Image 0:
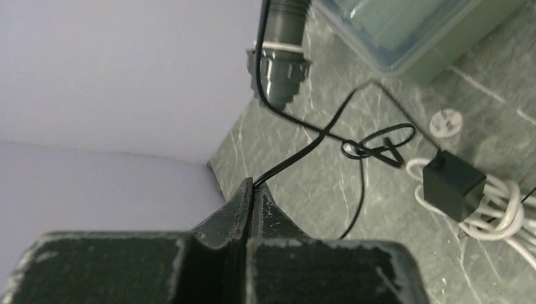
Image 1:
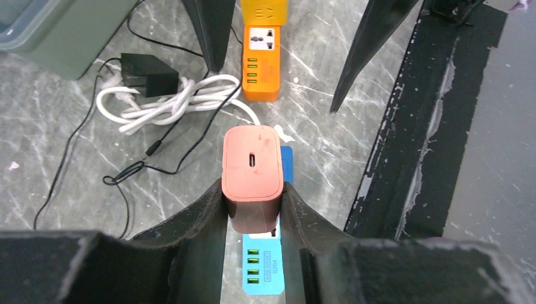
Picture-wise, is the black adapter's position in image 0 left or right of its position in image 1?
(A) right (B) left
A
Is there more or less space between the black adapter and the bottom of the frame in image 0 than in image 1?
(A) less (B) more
A
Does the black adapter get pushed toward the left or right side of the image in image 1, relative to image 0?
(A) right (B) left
B
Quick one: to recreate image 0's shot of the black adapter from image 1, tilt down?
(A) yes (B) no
B
